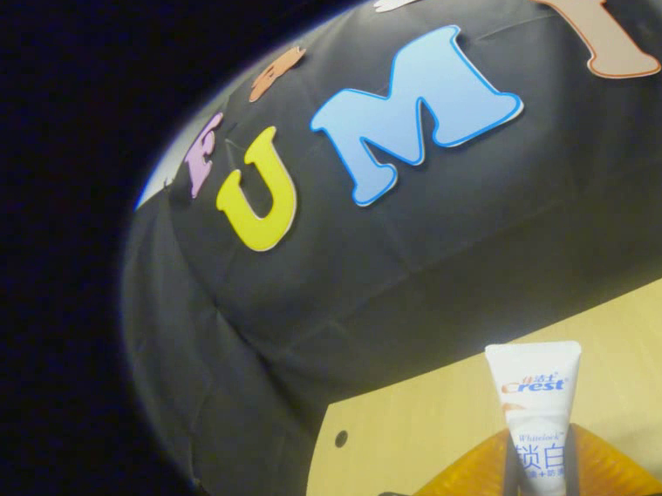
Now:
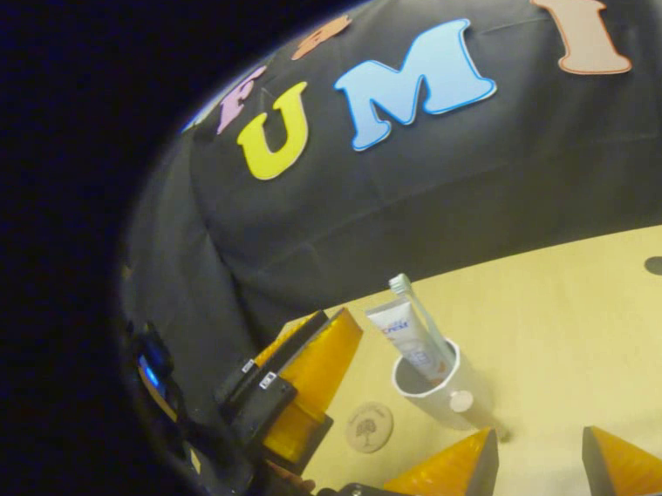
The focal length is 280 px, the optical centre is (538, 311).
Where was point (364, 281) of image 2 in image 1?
[416, 357]
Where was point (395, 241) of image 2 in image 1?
[439, 311]
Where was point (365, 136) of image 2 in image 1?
[367, 186]
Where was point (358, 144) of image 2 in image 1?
[360, 197]
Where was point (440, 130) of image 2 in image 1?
[462, 168]
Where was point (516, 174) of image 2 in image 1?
[570, 213]
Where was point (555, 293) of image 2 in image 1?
[659, 358]
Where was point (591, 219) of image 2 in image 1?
[660, 252]
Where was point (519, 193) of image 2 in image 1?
[577, 234]
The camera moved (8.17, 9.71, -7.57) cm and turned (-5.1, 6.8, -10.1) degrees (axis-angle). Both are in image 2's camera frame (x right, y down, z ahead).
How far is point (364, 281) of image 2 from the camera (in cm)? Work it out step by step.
In image 1: (416, 357)
Lens distortion: too large to triangulate
Estimated depth ≈ 63.6 cm
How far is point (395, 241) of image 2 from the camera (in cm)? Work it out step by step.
In image 1: (439, 311)
Lens distortion: too large to triangulate
Estimated depth ≈ 57.7 cm
